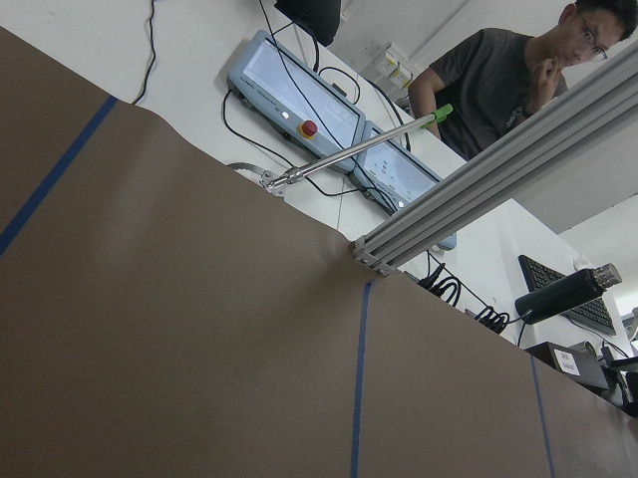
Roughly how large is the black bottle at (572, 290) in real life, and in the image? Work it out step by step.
True span ≈ 22.7 cm
Edges: (519, 313), (617, 272)
Apparent span = √((617 - 519)² + (313 - 272)²) = 106 px
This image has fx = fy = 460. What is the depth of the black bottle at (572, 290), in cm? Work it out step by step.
Depth = focal length · true span / apparent span = 460 · 22.7 / 106 = 98.5 cm
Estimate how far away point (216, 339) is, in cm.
47.0
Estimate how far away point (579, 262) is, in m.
1.531
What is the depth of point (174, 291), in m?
0.467
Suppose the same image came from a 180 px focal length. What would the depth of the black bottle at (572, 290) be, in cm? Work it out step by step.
Depth = focal length · true span / apparent span = 180 · 22.7 / 106 = 38.5 cm
